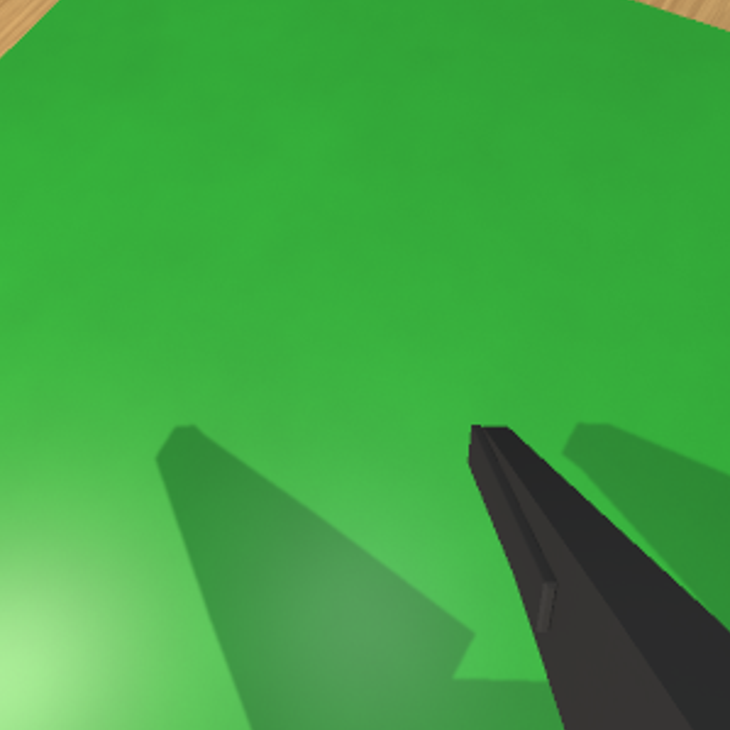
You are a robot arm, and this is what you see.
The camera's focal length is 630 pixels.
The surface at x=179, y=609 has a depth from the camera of 0.158 m.
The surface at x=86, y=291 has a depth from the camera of 0.184 m.
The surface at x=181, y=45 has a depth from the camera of 0.212 m.
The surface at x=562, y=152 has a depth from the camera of 0.193 m.
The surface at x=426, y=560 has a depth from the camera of 0.160 m.
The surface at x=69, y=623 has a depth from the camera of 0.157 m.
